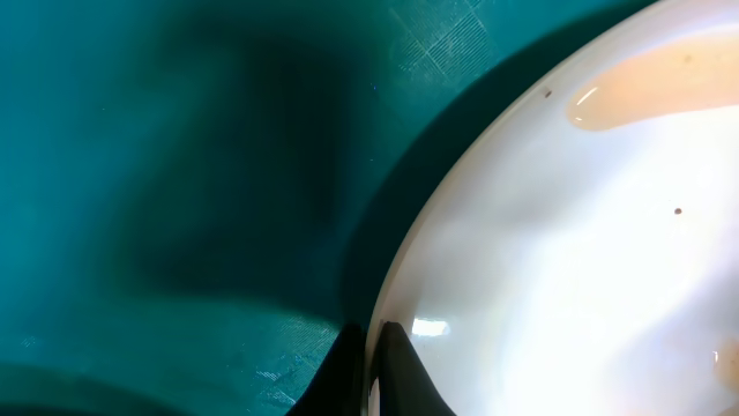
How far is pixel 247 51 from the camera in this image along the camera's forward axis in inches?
3.06

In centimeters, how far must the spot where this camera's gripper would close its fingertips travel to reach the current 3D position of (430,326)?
1.7

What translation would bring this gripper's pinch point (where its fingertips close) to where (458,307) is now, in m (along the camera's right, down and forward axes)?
(0.024, -0.008, 0.004)

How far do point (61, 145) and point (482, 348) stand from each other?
0.376 feet

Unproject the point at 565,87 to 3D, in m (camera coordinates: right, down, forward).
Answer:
(0.044, -0.028, 0.085)

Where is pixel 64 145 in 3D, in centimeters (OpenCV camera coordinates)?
(-6.7, -1.4, 8.1)

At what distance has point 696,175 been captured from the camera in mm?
94

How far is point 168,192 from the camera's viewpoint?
86mm

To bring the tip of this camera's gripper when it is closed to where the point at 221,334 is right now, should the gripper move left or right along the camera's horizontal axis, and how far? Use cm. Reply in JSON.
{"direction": "left", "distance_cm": 3.9}

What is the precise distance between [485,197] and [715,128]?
0.192ft

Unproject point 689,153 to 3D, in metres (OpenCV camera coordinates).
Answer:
(0.079, -0.014, 0.092)

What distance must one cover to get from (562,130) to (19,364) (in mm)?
149

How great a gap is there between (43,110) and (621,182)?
133mm

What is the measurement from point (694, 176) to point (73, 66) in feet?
0.478

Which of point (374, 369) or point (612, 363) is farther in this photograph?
point (612, 363)

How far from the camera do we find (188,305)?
0.313 feet

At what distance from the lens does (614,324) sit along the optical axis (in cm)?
10.8

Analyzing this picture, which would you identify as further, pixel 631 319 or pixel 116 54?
pixel 631 319

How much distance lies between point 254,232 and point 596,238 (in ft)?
0.288

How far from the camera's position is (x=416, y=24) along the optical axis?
7.8 cm

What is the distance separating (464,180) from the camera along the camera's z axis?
90mm

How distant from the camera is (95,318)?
0.095m

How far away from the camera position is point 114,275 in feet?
0.300

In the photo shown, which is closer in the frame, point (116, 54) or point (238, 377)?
point (116, 54)
